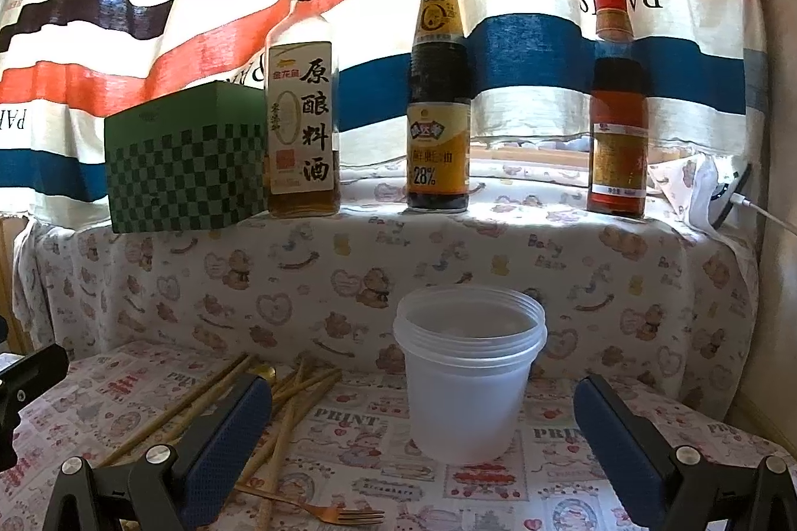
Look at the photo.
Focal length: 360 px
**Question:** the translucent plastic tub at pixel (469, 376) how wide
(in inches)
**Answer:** approximately 3.0 inches

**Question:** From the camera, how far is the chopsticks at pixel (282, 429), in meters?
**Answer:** approximately 0.242 meters

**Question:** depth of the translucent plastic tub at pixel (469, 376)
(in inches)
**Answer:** approximately 7.6 inches

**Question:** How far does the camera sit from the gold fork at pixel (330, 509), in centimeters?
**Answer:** approximately 17.9 centimeters

